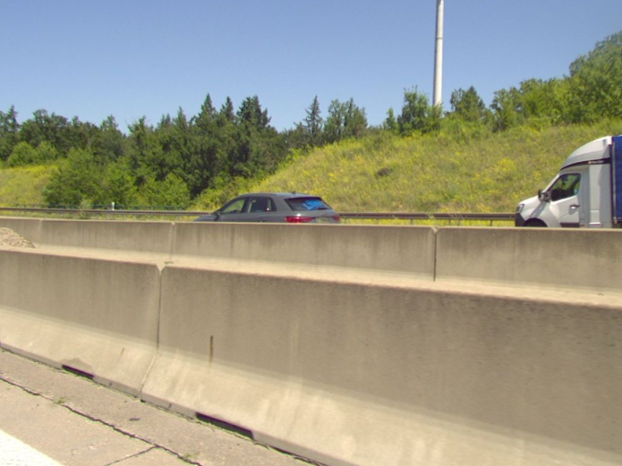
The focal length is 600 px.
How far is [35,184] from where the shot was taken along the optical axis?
7365cm

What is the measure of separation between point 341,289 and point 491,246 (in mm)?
2340

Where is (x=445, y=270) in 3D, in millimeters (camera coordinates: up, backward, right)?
(-456, -7593, 1719)

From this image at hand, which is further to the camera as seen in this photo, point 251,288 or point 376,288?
point 251,288

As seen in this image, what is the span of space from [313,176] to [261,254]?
31.6 metres

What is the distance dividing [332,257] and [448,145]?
2953 centimetres

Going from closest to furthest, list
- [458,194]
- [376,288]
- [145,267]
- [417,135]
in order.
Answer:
[376,288] < [145,267] < [458,194] < [417,135]

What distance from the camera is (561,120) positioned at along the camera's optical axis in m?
34.0

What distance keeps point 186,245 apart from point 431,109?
32309mm

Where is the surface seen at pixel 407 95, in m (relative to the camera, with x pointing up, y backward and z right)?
(9.61, -42.58, 6.98)

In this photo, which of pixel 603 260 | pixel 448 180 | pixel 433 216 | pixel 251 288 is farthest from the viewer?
pixel 448 180

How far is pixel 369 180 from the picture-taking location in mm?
37102

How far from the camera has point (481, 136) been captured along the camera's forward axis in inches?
1410

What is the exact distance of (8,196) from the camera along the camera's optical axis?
7288cm

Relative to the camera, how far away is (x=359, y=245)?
857 centimetres

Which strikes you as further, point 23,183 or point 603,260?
point 23,183

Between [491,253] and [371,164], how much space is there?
32483 mm

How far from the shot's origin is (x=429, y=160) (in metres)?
36.3

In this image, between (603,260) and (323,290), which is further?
(323,290)

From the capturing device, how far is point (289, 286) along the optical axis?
9.36 m

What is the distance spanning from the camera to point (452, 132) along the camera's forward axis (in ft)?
131

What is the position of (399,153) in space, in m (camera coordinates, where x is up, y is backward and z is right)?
(5.04, -38.94, 5.84)

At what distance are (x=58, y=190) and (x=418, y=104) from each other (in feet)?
133
